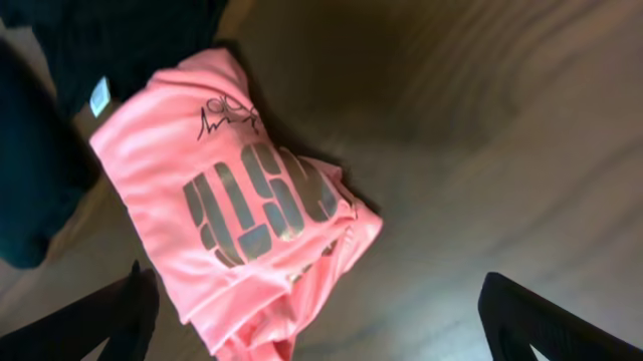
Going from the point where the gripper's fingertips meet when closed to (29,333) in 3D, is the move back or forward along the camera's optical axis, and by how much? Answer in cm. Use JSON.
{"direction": "back", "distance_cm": 3.6}

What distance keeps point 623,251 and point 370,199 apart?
0.13 meters

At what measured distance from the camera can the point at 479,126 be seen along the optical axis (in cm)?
18.6

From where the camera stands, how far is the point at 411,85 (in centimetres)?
19.6

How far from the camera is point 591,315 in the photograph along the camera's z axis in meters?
0.17

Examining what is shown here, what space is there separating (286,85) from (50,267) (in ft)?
0.89

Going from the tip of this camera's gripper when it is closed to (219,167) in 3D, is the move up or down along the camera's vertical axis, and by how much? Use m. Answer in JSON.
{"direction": "up", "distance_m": 0.042}

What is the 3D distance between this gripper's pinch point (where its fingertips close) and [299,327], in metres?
0.11

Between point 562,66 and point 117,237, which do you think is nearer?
point 562,66

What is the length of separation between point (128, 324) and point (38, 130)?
264mm

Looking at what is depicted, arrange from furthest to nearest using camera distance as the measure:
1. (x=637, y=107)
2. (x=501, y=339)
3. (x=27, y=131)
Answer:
(x=27, y=131) → (x=637, y=107) → (x=501, y=339)

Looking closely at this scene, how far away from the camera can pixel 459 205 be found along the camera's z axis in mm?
190

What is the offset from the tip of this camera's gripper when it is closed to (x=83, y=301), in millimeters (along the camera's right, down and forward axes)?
(-51, -8, -25)

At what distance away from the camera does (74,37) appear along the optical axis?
21.5 centimetres

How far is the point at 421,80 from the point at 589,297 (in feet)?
0.49

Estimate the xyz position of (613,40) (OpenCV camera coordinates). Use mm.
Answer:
(151, -71, 166)

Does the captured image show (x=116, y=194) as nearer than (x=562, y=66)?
No

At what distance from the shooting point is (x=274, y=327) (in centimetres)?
19.2

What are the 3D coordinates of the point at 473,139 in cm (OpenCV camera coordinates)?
(8.9, -2.3, 18.7)

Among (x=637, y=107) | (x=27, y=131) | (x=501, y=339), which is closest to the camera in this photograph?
(x=501, y=339)

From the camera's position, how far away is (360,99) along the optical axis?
20.5 cm

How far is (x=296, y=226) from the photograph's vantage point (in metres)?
0.18

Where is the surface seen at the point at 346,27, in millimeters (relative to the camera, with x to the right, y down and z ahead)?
(17, -96, 206)

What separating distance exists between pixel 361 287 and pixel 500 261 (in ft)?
0.27

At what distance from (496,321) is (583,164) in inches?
5.25

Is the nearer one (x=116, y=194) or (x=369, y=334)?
(x=369, y=334)

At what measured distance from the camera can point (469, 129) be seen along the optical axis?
0.614ft
